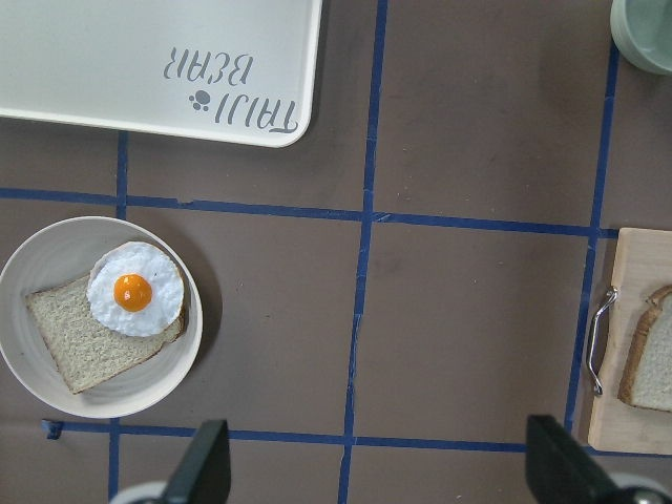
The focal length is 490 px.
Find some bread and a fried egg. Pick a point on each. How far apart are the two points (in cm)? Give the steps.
Bread: pixel (89, 352), depth: about 46.7 cm
Fried egg: pixel (137, 286), depth: about 45.1 cm
Difference in the image plane: about 8.3 cm
Depth difference = 46.7 - 45.1 = 1.6 cm
Straight-line distance = sqrt(difference in the image plane^2 + depth difference^2) = sqrt(8.3^2 + 1.6^2) = 8.5 cm
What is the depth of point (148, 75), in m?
0.463
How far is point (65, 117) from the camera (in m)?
0.464
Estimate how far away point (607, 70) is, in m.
0.479
